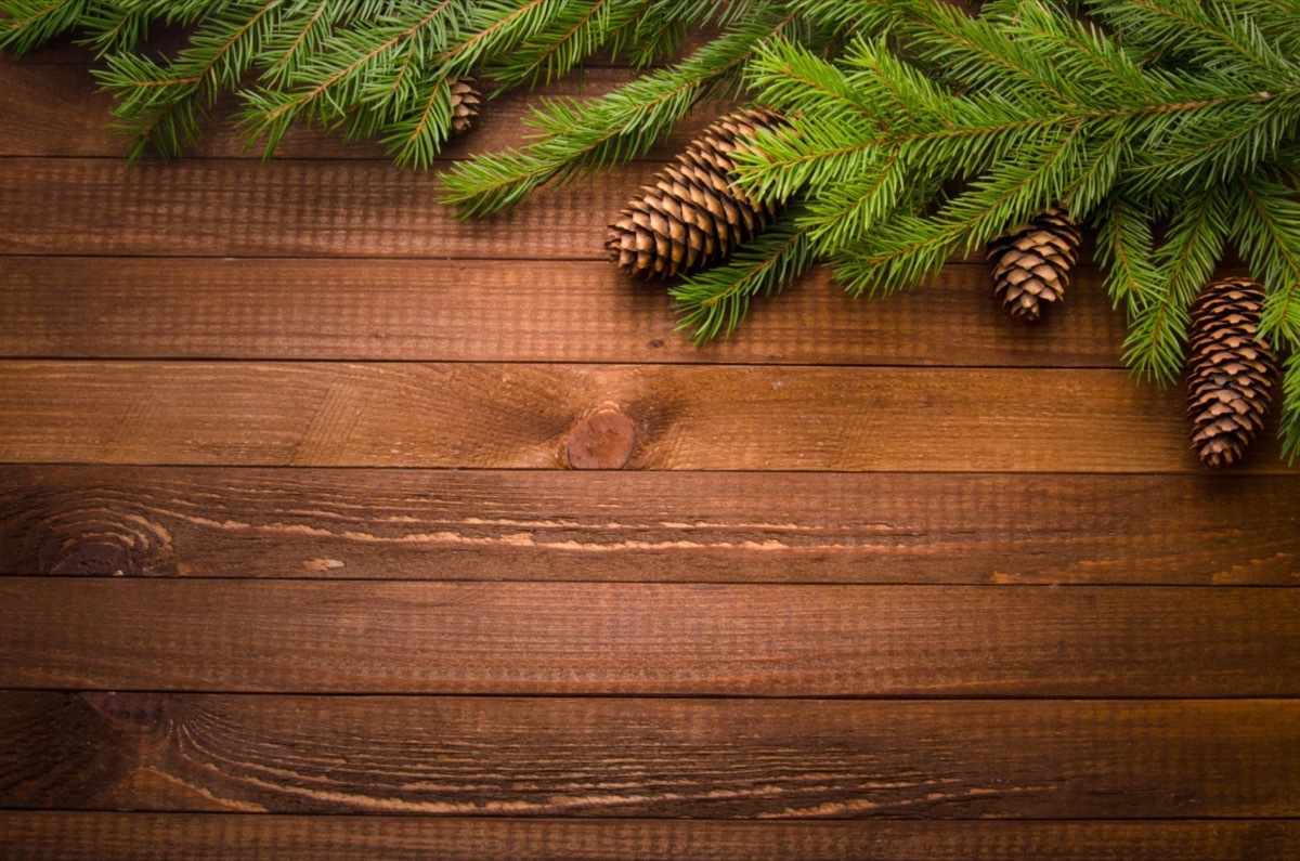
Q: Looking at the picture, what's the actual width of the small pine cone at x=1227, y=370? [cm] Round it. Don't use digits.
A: Four centimetres.
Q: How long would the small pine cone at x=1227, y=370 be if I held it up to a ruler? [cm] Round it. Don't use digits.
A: Nine centimetres.
